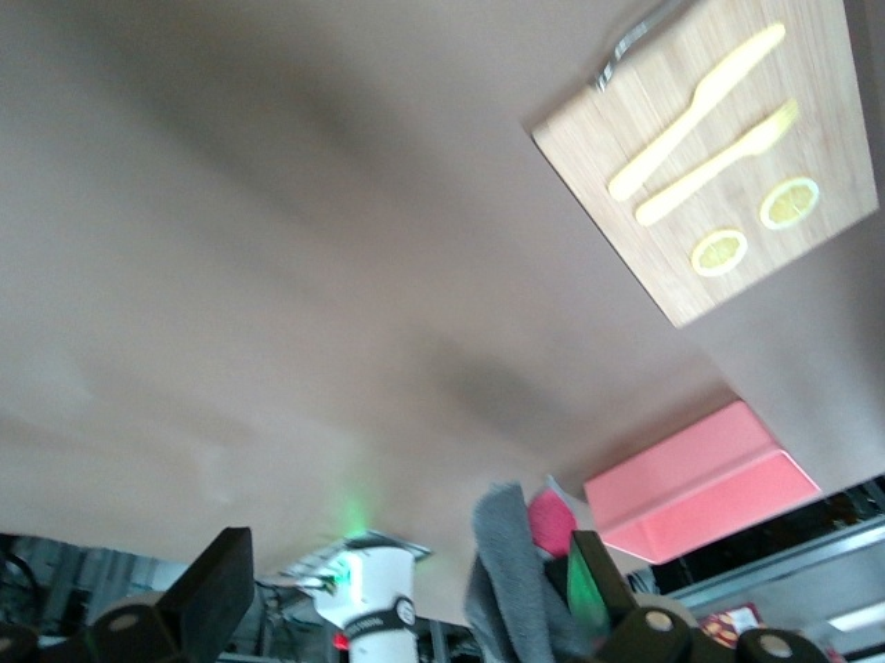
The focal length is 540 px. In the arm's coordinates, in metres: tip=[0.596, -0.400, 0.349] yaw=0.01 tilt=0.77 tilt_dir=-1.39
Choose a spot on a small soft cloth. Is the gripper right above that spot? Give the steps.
Small soft cloth: at (527, 601)
Going straight down, the gripper lands at: (352, 69)
Offset right in the picture: about 0.067 m
Offset up in the picture: about -0.216 m
Picture right, in the arm's axes = (cos(yaw), sin(yaw)) = (cos(0.01), sin(0.01)) = (1.000, 0.010)
Picture up, in the arm's axes = (-sin(yaw), cos(yaw)) = (-0.010, 1.000)
Move = offset right * picture right + offset up * picture up = 0.067 * (1.000, 0.010) + (-0.216) * (-0.010, 1.000) = (0.069, -0.215) m
Target = tip + move = (0.596, -0.400) + (0.069, -0.215) = (0.665, -0.615) m
Distance to move = sqrt(0.069^2 + (-0.215)^2) = 0.226 m
Lined up (within 0.02 m)? 0.226 >= 0.02, so no
